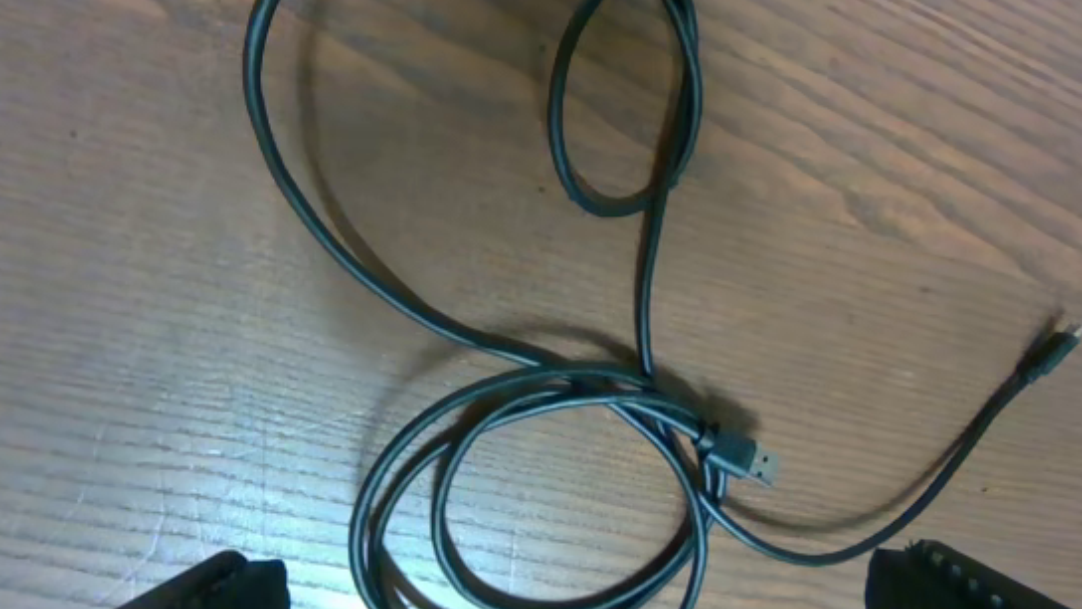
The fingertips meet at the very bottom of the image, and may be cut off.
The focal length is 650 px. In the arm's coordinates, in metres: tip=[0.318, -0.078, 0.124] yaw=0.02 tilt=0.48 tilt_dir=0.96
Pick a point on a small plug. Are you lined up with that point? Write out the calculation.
Small plug: at (1055, 345)
Going straight down, the gripper lands at: (459, 422)
Error right in the image ≈ 0.264 m
Error up in the image ≈ 0.026 m
Image right, in the arm's axes = (cos(yaw), sin(yaw)) = (cos(0.02), sin(0.02)) = (1.000, 0.020)
Image up, in the arm's axes = (-sin(yaw), cos(yaw)) = (-0.020, 1.000)
Move = error right * image right + error up * image up = 0.264 * (1.000, 0.020) + 0.026 * (-0.020, 1.000) = (0.263, 0.031) m
New position = tip + move = (0.318, -0.078) + (0.263, 0.031) = (0.581, -0.047) m
Distance to move = sqrt(0.263^2 + 0.031^2) = 0.265 m
Lined up (within 0.02 m)? 0.265 >= 0.02, so no
